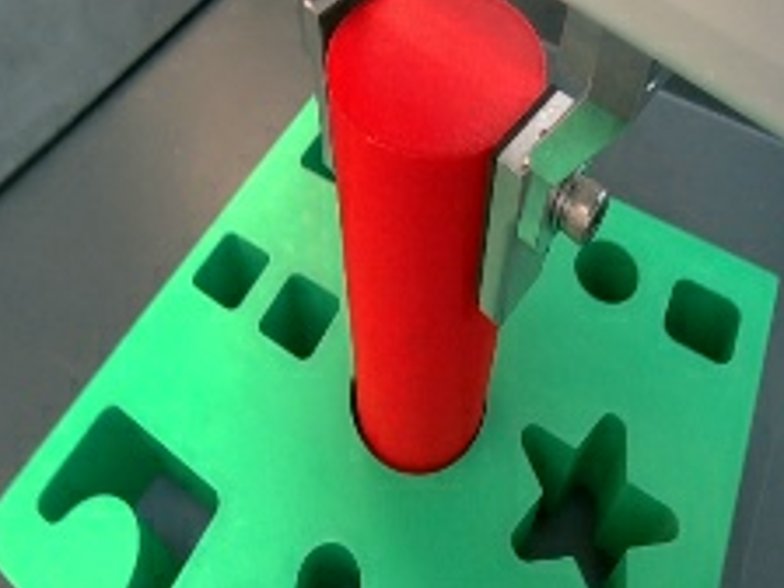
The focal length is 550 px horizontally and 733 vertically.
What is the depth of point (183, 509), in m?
0.240
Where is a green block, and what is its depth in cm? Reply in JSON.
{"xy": [467, 575], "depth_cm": 17.9}
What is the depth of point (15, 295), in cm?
30.4
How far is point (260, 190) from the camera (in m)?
0.264
